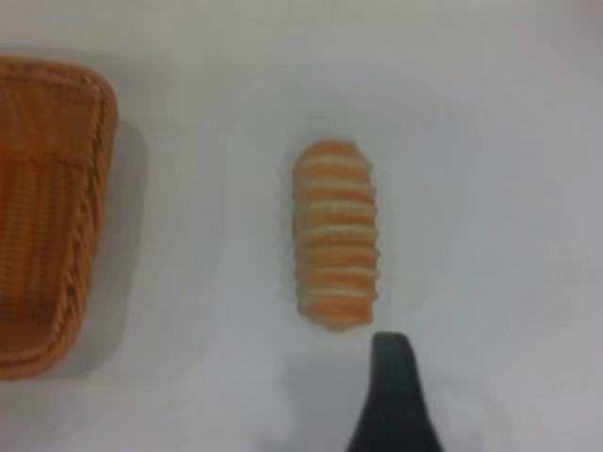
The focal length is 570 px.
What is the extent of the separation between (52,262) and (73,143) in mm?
88

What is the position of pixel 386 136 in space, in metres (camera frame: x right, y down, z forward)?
(0.075, -0.078, 0.477)

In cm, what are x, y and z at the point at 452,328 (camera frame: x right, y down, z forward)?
(11.9, 7.5, 43.8)

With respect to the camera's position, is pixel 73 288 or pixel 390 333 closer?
pixel 73 288

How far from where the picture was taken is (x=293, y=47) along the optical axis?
1.614 ft

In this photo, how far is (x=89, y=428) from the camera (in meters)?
0.399

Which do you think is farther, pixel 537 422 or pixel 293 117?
pixel 293 117

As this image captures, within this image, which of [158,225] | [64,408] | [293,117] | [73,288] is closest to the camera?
[73,288]

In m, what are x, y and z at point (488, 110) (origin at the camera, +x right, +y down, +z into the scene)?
(0.163, -0.102, 0.490)

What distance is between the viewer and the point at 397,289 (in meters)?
0.443

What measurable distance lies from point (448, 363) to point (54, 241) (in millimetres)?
304

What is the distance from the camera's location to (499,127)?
0.487 metres

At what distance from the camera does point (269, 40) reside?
49.2cm

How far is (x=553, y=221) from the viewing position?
468 mm

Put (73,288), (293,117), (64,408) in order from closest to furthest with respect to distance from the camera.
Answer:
(73,288)
(64,408)
(293,117)

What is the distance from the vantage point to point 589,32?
0.519 metres

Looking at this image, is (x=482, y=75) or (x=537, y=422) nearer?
(x=537, y=422)

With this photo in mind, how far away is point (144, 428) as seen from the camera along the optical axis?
0.402 m

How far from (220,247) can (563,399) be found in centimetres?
28.2

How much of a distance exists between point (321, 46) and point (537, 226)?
0.767 ft

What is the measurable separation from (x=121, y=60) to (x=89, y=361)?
9.53 inches

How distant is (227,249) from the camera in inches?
17.33

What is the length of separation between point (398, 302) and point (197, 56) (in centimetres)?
26.2
